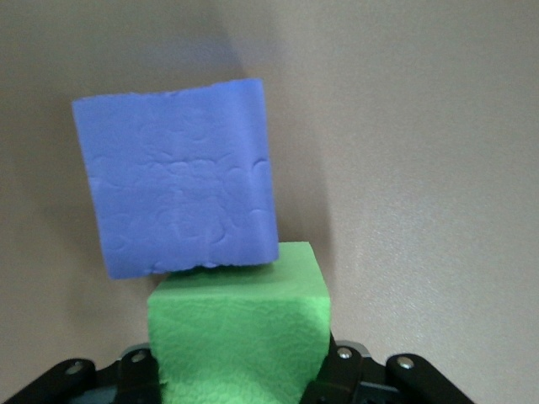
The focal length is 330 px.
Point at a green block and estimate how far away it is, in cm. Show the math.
Position in the image: (240, 332)
Opposite edges: (149, 323), (329, 323)
Apparent span = 329 - 149 = 180 px
Actual span ≈ 5.8 cm
Depth = focal length · actual span / apparent span = 330 · 5.8 / 180 = 10.6 cm
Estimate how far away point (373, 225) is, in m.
0.165
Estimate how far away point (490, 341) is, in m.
0.171
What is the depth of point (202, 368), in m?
0.107
